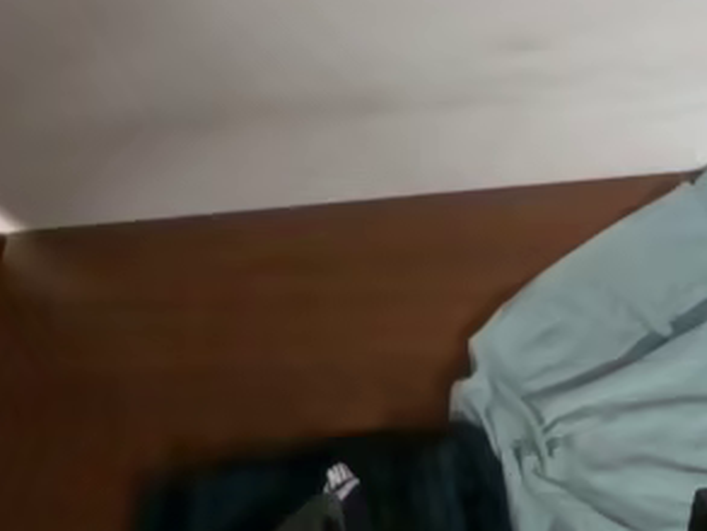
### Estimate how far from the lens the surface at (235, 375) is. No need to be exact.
67 centimetres

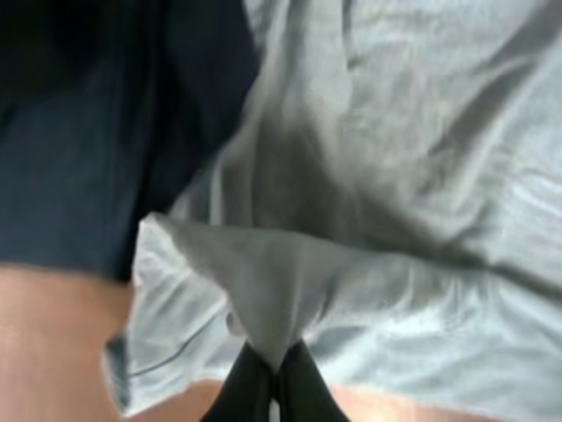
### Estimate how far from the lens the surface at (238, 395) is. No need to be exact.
6 centimetres

